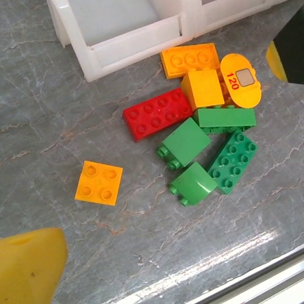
Tell me the distance between the camera and the lone orange brick @ (99, 183).
1. 9 in
2. 16 in
1
